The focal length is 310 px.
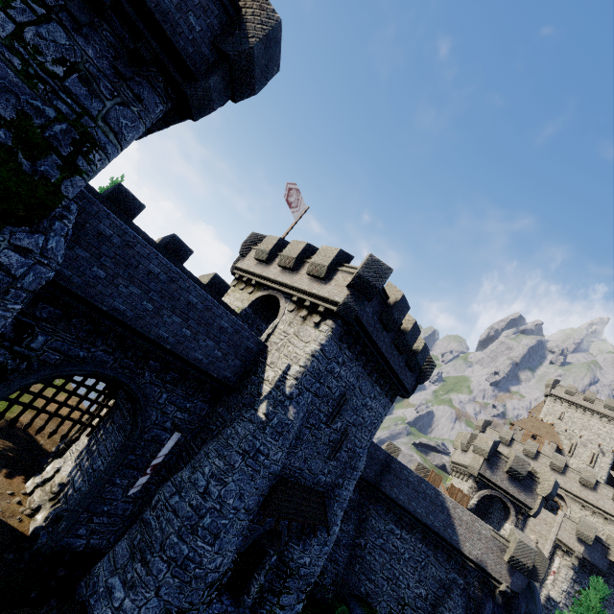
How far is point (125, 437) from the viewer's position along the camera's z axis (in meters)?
12.9

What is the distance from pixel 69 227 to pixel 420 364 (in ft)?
60.2

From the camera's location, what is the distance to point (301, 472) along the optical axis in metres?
15.5

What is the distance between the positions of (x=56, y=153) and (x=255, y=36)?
5.32 metres

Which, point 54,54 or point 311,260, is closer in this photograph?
point 54,54

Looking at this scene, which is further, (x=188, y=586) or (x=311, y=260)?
(x=311, y=260)

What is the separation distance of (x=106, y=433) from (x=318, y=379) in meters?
9.88

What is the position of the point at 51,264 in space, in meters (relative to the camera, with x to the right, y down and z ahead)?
(-5.91, -0.99, 7.10)

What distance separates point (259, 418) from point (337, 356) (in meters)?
4.58

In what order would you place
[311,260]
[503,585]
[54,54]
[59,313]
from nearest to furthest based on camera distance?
[54,54] < [59,313] < [311,260] < [503,585]

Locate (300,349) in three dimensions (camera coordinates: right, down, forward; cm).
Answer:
(-29, 200, 1436)

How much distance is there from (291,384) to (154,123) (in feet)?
34.2

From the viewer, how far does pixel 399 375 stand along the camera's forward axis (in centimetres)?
1878

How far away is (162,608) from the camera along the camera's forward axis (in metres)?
10.6

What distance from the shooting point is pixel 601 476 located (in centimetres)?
4578

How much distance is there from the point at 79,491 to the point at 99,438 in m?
2.07

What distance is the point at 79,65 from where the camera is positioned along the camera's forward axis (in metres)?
6.25

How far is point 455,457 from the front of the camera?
3177 centimetres

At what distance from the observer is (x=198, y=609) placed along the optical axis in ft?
37.8

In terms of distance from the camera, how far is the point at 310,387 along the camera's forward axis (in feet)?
46.3

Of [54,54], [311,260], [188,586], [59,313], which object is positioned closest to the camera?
[54,54]

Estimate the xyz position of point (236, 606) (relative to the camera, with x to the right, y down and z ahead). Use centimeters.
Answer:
(-346, 1469, 1505)

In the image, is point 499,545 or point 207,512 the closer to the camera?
point 207,512
